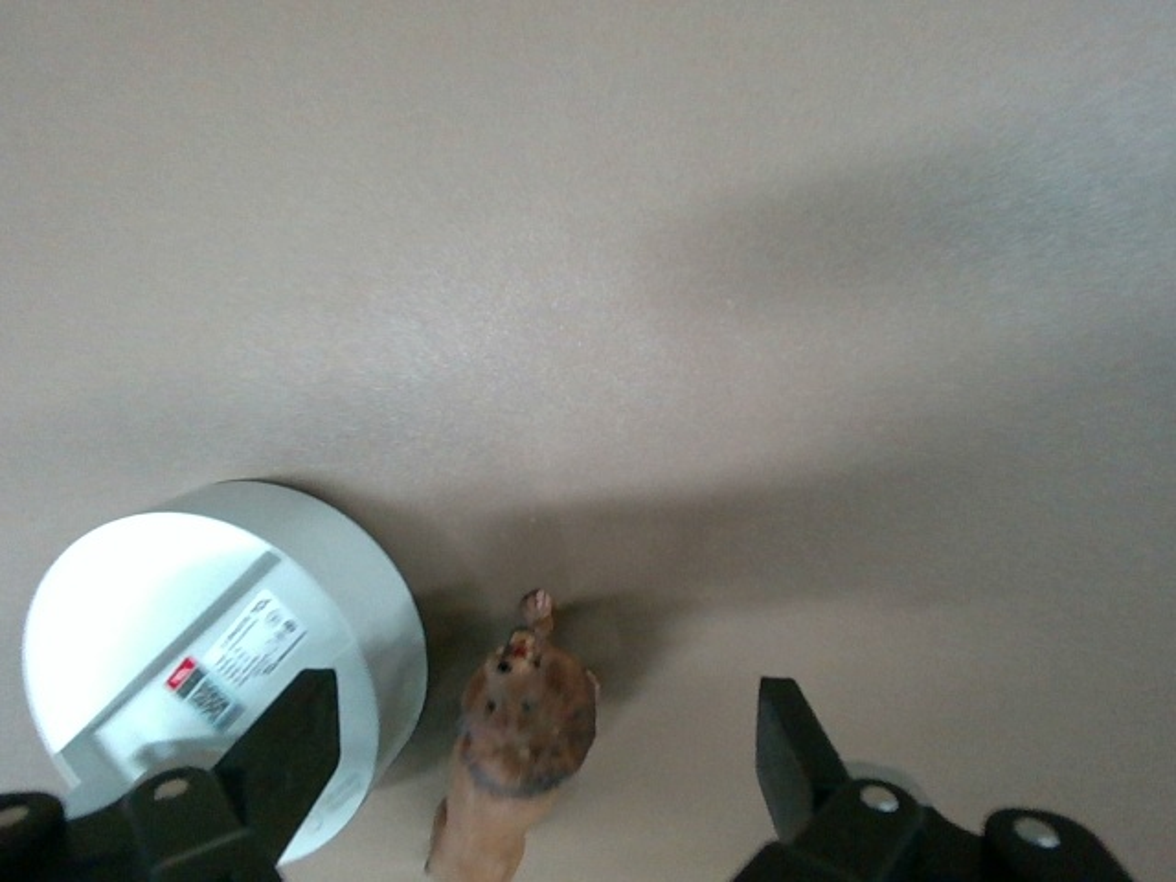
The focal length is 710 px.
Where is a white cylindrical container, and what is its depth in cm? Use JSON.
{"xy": [186, 610], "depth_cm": 20.9}
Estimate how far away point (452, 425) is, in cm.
21.8
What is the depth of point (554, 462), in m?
0.22
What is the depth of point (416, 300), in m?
0.21
